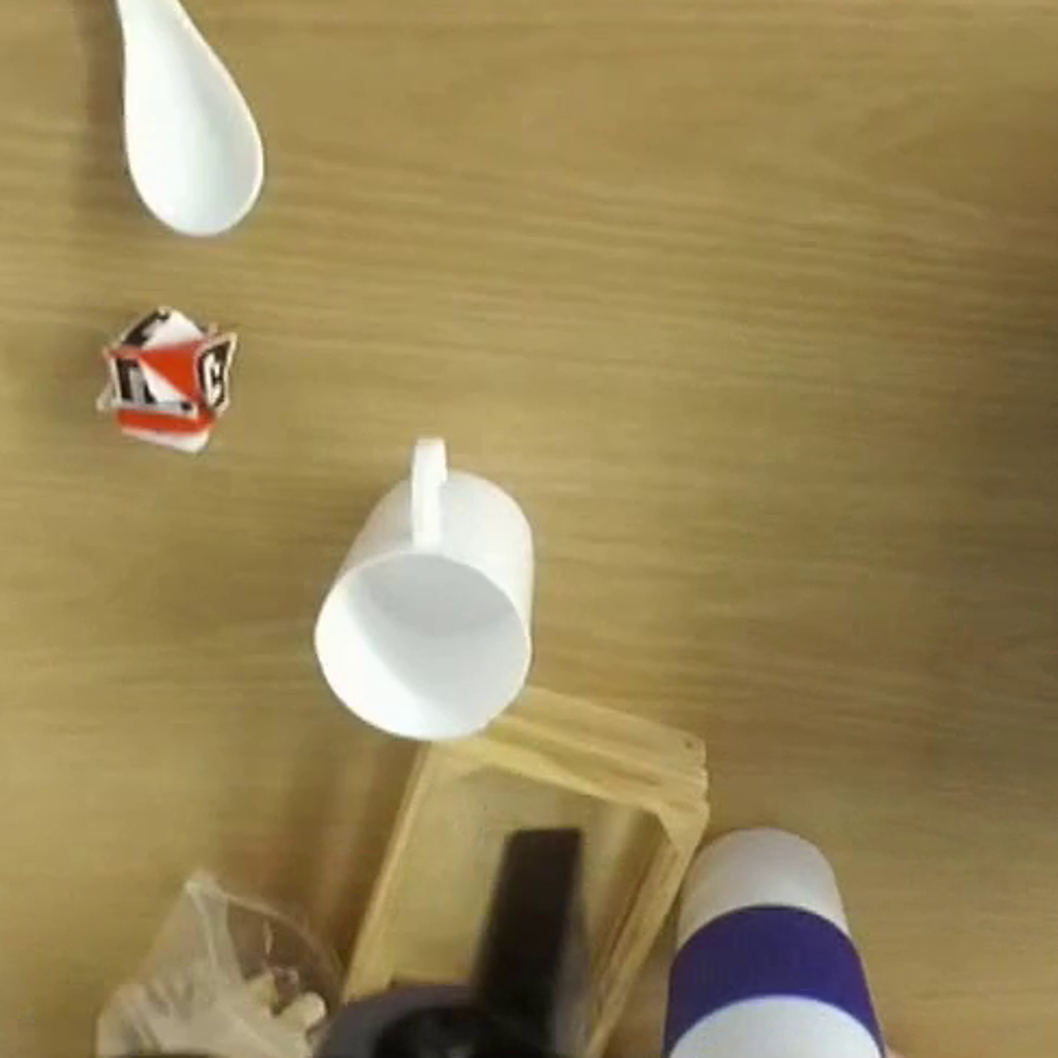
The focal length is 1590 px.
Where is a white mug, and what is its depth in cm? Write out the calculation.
Location: (426, 620)
Opposite edges: (374, 726), (507, 494)
Apparent span = √((507 - 374)² + (726 - 494)²) = 267 px
Actual span ≈ 10.0 cm
Distance = focal length · actual span / apparent span = 1590 · 10.0 / 267 = 59.6 cm
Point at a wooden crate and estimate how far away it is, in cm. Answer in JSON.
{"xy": [581, 767], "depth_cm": 60.1}
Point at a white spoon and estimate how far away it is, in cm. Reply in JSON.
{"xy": [194, 142], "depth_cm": 52.7}
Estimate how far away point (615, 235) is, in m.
0.554
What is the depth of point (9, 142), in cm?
53.3
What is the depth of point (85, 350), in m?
0.569
